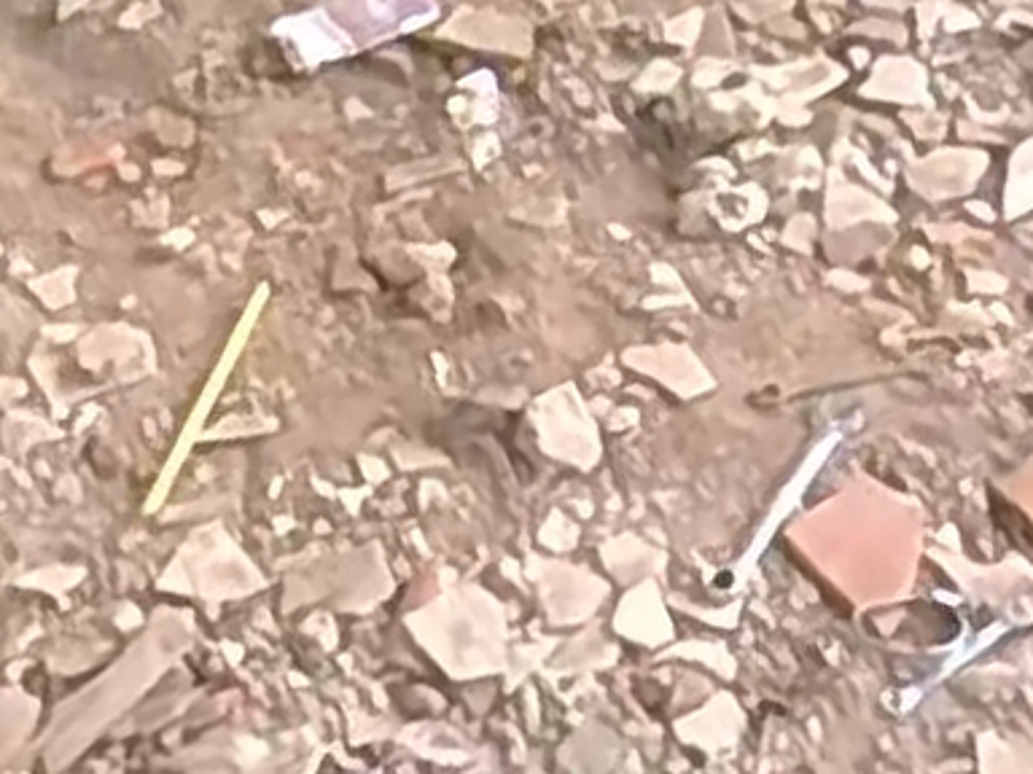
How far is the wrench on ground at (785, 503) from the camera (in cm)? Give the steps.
Edge pixels: (853, 413), (719, 595)
True size ≈ 13.1 cm
Size in the image = sqrt((853 - 719)^2 + (595 - 413)^2) = 226 px
Focal length ≈ 2020 px
Depth = focal length * true size / size in the image = 2020 * 13.1 / 226 = 117.1 cm
